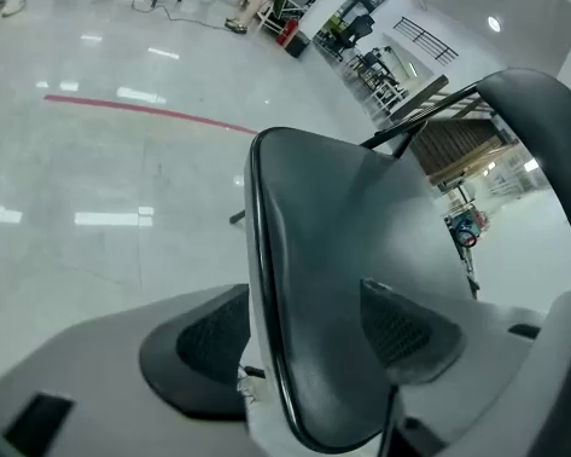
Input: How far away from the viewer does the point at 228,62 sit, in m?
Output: 0.926 metres
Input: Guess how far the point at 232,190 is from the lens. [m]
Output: 0.625 metres
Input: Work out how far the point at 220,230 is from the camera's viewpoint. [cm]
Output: 54.9 centimetres
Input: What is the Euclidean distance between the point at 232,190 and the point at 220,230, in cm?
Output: 15.8 centimetres
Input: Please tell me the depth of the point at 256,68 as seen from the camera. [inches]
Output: 43.8 inches
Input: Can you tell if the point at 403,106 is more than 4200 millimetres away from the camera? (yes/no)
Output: no
